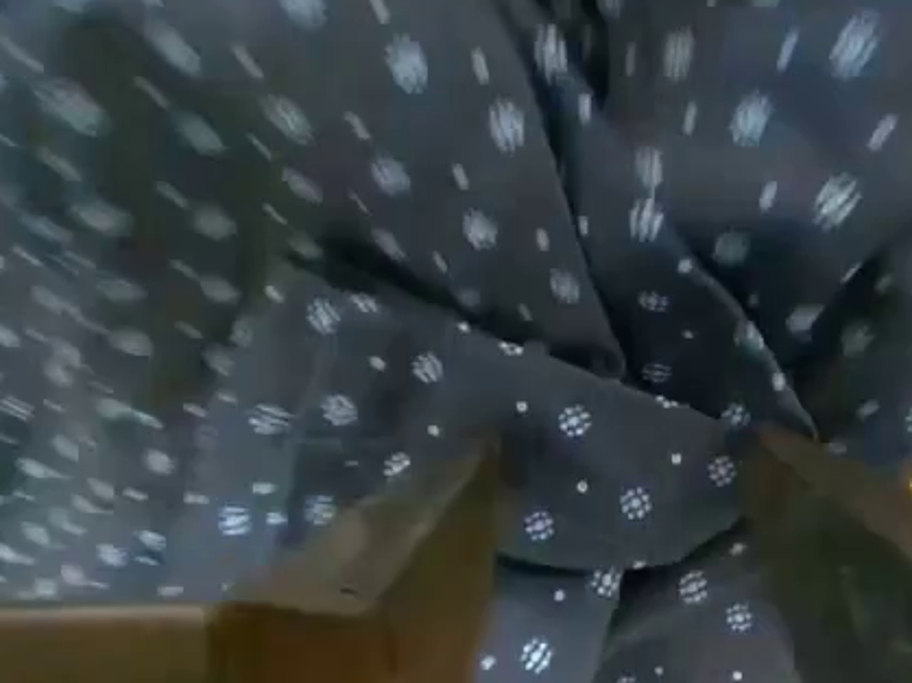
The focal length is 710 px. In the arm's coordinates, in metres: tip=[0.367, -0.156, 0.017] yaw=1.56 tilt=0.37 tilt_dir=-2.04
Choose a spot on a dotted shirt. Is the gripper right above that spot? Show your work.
Dotted shirt: at (627, 472)
Going straight down, the gripper lands at: (627, 453)
Gap right in the picture ≈ 0.000 m
Gap up in the picture ≈ -0.003 m
Picture right, in the arm's axes = (cos(yaw), sin(yaw)) = (cos(1.56), sin(1.56)) = (0.011, 1.000)
Picture up, in the arm's axes = (-sin(yaw), cos(yaw)) = (-1.000, 0.011)
Move = gap right × picture right + gap up × picture up = 0.000 × (0.011, 1.000) + (-0.003) × (-1.000, 0.011) = (0.003, 0.000) m
Target = tip + move = (0.367, -0.156) + (0.003, 0.000) = (0.370, -0.156) m
Length of the move = √(0.003² + 0.000²) = 0.003 m
Lined up (within 0.02 m)? 0.003 < 0.02, so yes
